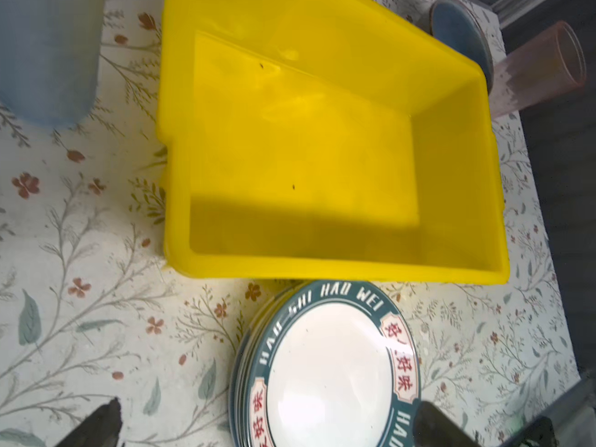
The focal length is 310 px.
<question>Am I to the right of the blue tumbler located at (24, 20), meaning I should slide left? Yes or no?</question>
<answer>yes</answer>
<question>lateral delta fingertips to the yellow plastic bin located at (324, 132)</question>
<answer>right 7.7 centimetres</answer>
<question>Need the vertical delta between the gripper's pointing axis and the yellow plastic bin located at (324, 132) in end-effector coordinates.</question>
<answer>up 3.7 centimetres</answer>
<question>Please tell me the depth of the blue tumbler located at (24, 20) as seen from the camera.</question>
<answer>roughly 13.5 centimetres</answer>
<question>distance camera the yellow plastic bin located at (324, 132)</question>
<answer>roughly 36.1 centimetres</answer>
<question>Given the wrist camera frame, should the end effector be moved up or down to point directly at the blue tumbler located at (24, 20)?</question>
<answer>up</answer>
